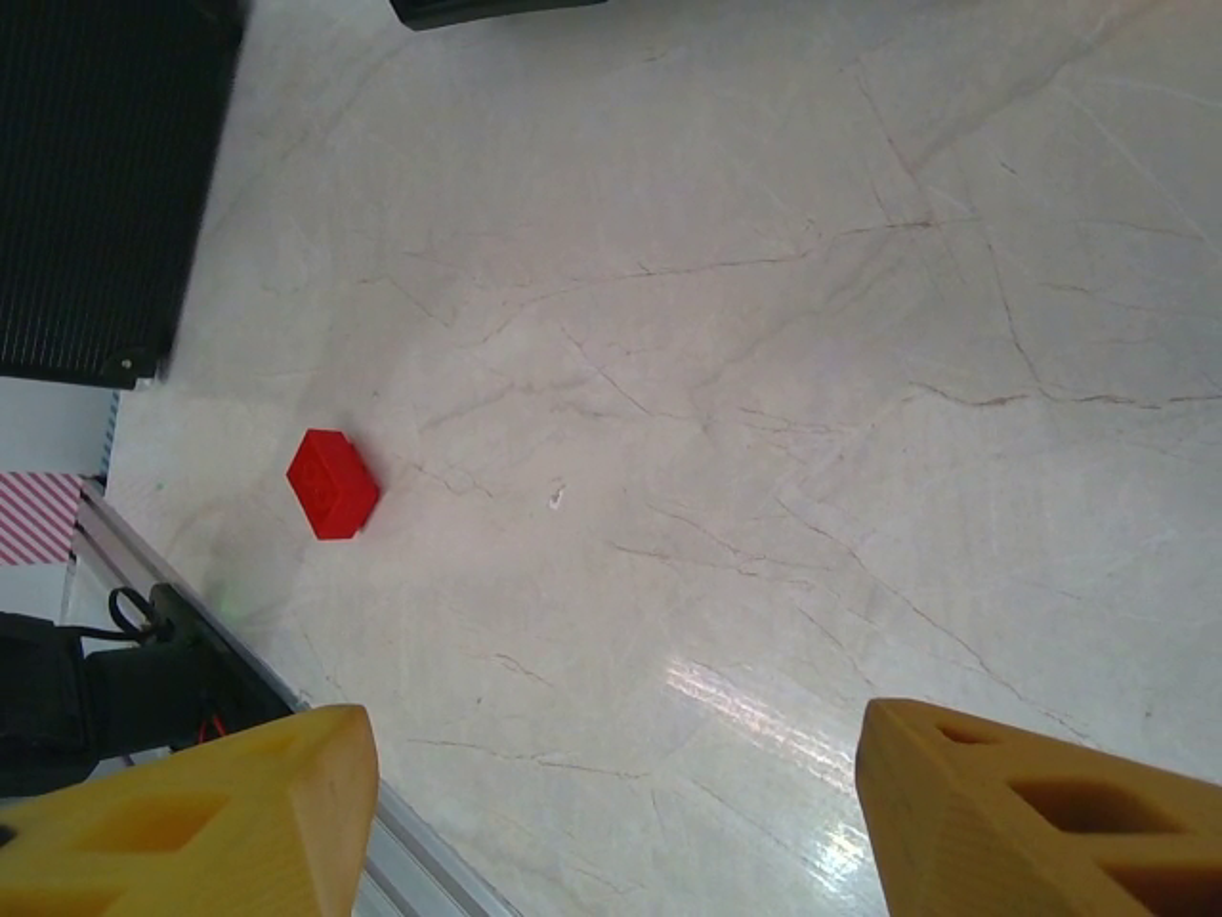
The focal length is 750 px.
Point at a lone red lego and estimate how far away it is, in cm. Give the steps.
Pixel: (331, 480)
Opposite edges: (309, 431), (358, 532)
Apparent span = sqrt((358 - 309)**2 + (532 - 431)**2) = 112 px
Real span ~ 5.6 cm
Depth = focal length * real span / apparent span = 750 * 5.6 / 112 = 37.5 cm
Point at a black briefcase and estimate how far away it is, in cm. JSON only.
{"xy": [96, 172], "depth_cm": 47.8}
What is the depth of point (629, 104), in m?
0.28
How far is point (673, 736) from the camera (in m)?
0.25
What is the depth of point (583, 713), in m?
0.28
